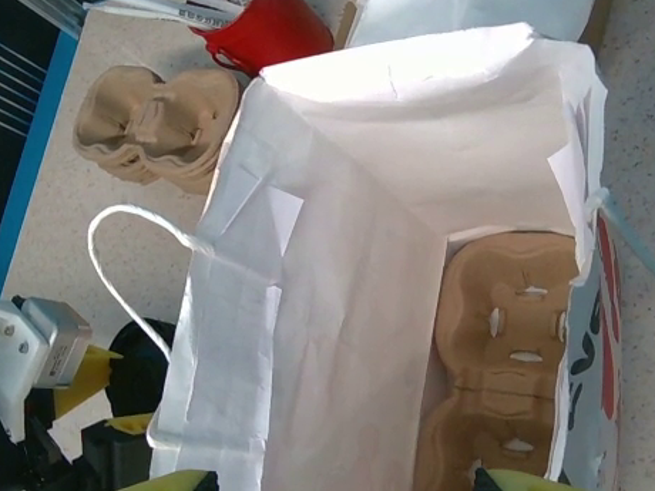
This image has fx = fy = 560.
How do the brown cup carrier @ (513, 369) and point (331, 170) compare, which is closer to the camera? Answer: point (331, 170)
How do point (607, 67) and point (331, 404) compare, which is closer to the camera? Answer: point (331, 404)
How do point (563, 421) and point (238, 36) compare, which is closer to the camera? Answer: point (563, 421)
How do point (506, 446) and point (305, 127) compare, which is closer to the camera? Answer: point (305, 127)
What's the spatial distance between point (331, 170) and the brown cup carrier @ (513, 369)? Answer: 18.0 cm
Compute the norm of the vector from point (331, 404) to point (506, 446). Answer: 14.5 cm
